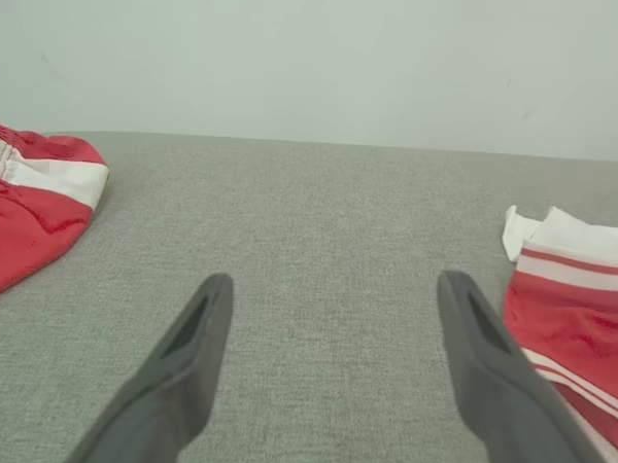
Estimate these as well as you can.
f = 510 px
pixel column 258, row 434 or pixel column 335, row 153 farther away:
pixel column 335, row 153
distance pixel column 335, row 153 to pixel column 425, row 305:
224 mm
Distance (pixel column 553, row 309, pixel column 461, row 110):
455 mm
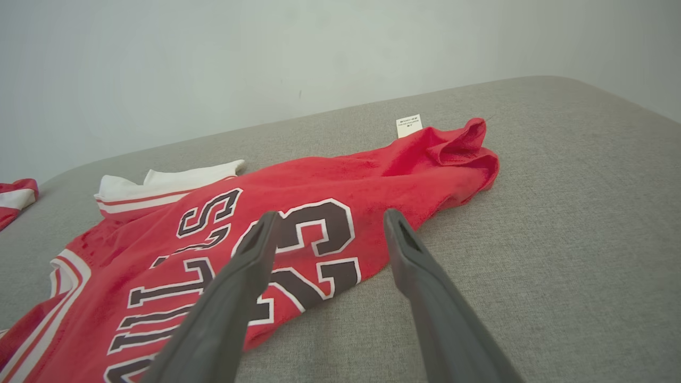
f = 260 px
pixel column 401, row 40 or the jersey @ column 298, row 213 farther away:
pixel column 401, row 40
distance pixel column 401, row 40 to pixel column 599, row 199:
496 mm
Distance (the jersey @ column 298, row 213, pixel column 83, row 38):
772 mm
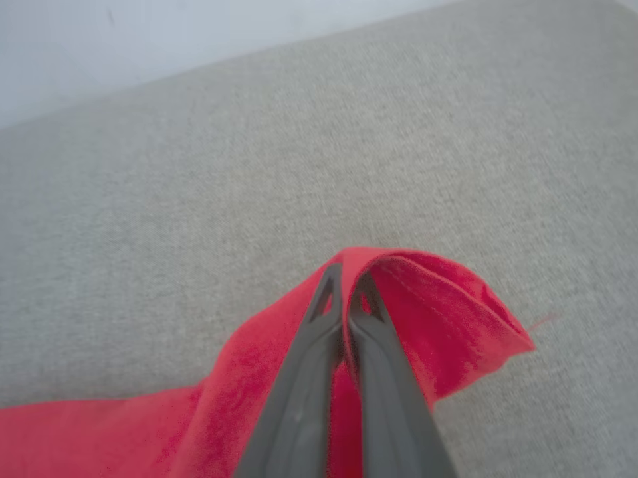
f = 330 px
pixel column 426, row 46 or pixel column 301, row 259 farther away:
pixel column 426, row 46
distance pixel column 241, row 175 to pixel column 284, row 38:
309 mm
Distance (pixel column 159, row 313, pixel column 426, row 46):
258 mm
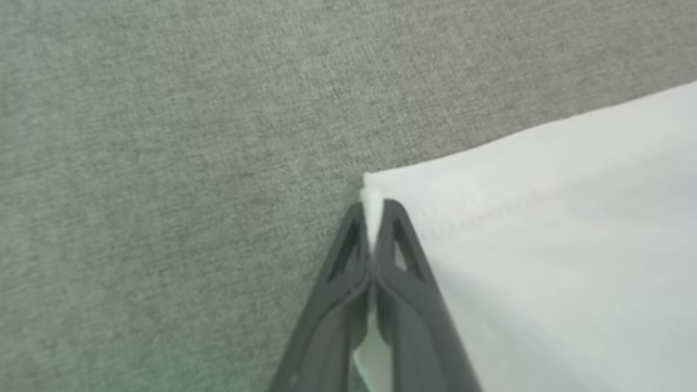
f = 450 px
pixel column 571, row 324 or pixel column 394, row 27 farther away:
pixel column 394, row 27
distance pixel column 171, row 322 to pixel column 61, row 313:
24 mm
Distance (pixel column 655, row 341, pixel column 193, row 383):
102 mm
